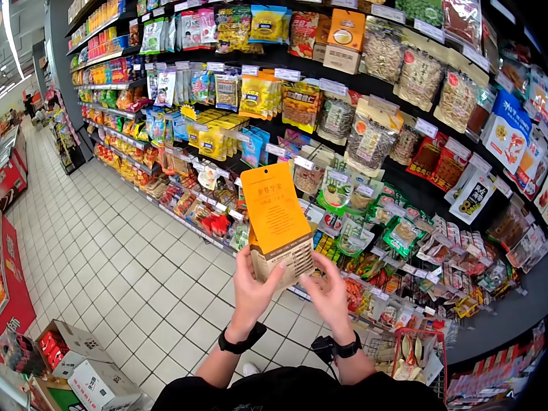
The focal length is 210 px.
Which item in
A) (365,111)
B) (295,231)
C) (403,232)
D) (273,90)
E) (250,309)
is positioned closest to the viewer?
(250,309)

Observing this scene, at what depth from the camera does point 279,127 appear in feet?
3.52

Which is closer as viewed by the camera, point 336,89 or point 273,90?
point 336,89

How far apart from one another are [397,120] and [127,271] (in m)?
2.06

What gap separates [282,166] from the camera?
39.7 centimetres

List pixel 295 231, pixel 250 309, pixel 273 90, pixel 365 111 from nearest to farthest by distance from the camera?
pixel 250 309, pixel 295 231, pixel 365 111, pixel 273 90

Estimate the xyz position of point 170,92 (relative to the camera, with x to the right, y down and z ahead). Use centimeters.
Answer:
(-54.1, -60.9, 91.6)

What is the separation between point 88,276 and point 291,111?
82.87 inches

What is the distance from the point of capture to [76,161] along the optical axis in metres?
2.15

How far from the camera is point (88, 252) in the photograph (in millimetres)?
1445

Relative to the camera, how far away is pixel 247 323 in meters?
0.33

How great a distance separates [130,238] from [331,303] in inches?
76.84

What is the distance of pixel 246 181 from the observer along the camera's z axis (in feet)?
1.14

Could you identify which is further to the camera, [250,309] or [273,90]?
[273,90]

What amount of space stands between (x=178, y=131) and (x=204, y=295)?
1.22 meters

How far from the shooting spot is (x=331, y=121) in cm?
84.8

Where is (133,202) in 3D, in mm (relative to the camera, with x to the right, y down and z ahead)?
(-1546, -37, 1980)

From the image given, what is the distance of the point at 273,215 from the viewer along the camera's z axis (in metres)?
0.38

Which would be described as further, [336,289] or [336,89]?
[336,89]

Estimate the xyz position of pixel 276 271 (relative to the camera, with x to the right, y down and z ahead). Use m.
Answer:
(0.005, 0.114, 0.357)

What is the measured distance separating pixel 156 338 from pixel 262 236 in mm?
1446

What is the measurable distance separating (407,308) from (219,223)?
1644 millimetres

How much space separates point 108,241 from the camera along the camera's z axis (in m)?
1.57
